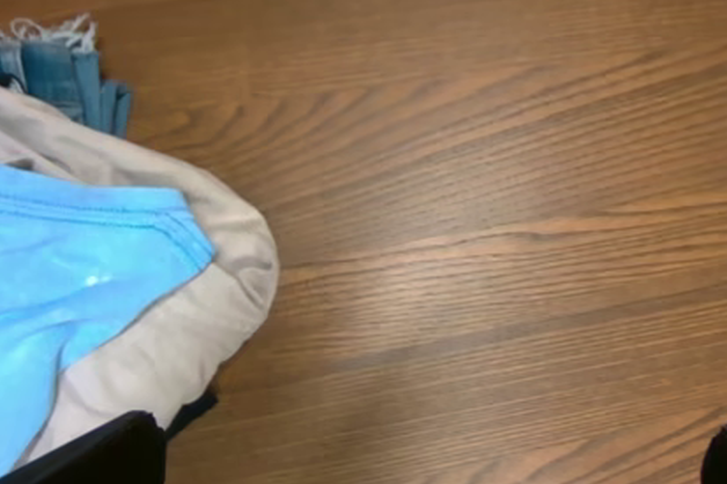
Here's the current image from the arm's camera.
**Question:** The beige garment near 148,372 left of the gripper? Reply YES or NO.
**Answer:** YES.

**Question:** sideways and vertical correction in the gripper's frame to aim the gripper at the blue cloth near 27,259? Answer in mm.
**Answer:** left: 190; down: 51

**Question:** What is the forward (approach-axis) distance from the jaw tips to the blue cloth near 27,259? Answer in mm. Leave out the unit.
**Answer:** 161

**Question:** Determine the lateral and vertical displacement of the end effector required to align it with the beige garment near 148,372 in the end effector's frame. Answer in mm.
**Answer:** left: 151; down: 119

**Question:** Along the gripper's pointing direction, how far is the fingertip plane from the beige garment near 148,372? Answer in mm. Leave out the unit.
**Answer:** 166

